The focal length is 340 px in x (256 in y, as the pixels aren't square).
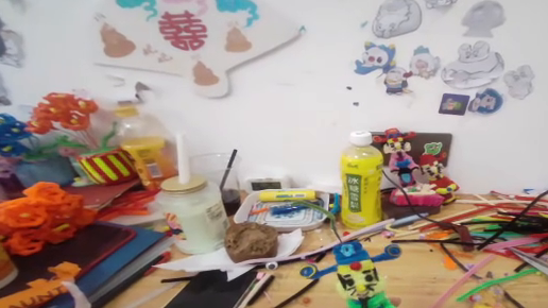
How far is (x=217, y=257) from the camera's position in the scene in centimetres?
48.9

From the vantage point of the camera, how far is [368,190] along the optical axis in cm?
46.8

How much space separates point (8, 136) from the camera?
0.679m

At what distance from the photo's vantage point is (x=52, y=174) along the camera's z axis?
739 millimetres

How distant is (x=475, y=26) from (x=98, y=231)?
660 mm

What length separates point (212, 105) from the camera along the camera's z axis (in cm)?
63.0

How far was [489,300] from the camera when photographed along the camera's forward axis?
30.9 cm

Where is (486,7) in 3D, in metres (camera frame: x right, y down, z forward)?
(0.290, -0.270, 0.420)

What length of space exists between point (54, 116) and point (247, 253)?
0.417 metres

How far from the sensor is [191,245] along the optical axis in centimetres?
51.0

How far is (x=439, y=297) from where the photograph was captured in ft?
1.139

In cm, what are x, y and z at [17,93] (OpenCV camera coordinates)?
(-40.7, -13.1, 72.7)

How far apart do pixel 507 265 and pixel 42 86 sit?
81.7 centimetres

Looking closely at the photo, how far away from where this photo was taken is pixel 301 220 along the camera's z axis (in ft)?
1.847

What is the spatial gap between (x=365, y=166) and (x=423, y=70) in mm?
226

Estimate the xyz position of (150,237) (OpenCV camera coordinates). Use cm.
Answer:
(-16.8, 16.4, 55.7)
